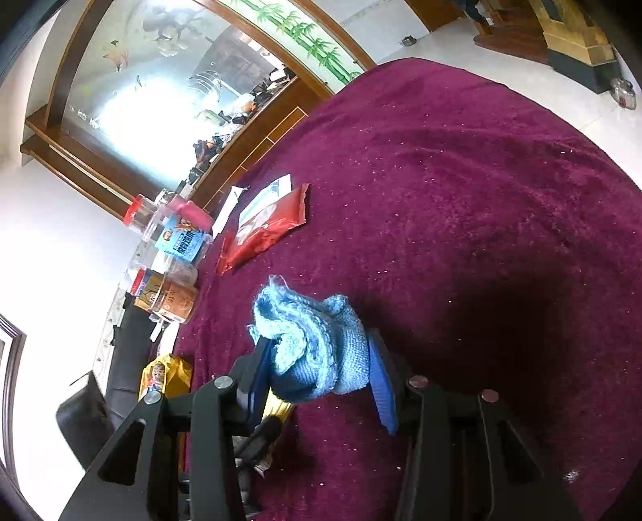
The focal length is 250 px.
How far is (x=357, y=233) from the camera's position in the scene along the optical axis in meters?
0.211

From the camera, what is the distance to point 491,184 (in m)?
0.131

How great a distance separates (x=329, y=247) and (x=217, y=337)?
202 mm

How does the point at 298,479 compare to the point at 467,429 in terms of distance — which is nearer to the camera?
the point at 467,429

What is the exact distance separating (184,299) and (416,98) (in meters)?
0.503

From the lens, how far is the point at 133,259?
148.5 centimetres

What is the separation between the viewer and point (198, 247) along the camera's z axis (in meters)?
0.531

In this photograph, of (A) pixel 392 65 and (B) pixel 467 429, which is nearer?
(B) pixel 467 429

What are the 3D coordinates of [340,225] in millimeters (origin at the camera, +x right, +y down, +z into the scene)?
(19, -42, 233)

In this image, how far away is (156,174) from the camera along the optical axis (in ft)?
4.300

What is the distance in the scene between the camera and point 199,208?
0.591 m

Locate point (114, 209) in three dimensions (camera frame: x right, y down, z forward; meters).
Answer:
(-1.476, -0.432, 1.260)

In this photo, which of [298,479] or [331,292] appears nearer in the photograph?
[298,479]

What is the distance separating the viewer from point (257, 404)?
0.069m

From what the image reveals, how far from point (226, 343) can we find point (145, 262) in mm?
1786

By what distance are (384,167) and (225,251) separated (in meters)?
0.269

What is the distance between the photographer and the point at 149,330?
1.194 m

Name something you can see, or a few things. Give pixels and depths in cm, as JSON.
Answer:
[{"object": "knitted cloth", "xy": [316, 348], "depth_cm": 9.1}]
